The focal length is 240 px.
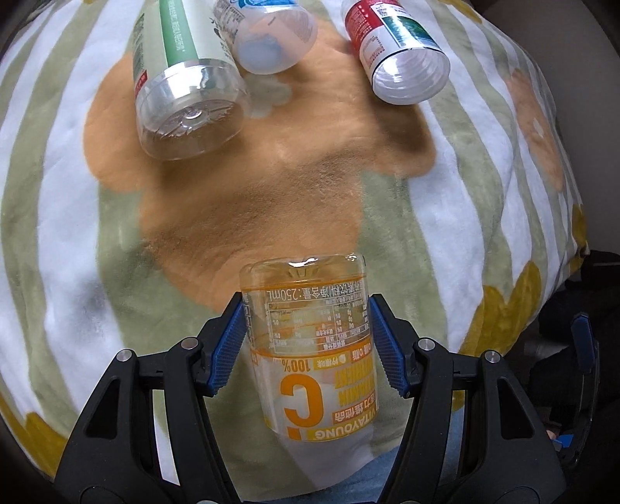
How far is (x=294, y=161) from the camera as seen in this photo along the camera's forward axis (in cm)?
13.9

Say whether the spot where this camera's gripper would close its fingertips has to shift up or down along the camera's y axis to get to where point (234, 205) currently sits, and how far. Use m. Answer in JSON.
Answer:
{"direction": "up", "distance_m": 0.055}

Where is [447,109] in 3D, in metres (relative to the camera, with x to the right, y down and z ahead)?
(0.146, -0.138, 0.192)

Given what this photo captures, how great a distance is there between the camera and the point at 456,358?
0.068 metres

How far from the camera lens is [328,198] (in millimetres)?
143

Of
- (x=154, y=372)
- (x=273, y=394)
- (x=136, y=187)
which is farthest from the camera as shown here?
(x=136, y=187)

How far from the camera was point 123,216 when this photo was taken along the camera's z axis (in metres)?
0.107

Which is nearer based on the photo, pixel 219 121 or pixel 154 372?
pixel 154 372

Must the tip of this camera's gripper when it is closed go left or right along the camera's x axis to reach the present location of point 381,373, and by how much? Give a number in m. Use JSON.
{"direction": "right", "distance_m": 0.048}

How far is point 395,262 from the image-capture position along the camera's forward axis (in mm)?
147

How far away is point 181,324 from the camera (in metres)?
0.112

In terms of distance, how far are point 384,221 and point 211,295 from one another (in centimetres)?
11.4

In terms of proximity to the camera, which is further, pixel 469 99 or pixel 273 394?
pixel 469 99

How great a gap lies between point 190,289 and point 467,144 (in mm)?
266

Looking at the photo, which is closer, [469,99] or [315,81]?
[315,81]

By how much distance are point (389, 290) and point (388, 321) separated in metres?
0.056

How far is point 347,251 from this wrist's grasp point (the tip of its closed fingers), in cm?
3.9

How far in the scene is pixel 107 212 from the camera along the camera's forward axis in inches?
4.07

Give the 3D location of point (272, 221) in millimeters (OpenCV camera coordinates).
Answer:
(-20, -11, 133)

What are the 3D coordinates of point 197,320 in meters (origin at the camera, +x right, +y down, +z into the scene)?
(-0.061, 0.043, 0.116)

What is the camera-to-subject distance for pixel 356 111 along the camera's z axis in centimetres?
15.3

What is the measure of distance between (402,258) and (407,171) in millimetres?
63

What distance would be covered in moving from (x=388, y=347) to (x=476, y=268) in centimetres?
13.5

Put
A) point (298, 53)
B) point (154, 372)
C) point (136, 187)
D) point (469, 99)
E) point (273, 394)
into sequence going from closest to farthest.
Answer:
point (154, 372)
point (273, 394)
point (136, 187)
point (298, 53)
point (469, 99)

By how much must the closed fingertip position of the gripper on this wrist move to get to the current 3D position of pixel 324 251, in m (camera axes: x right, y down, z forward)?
(0.009, -0.029, 0.009)

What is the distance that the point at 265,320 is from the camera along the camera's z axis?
8.7 centimetres
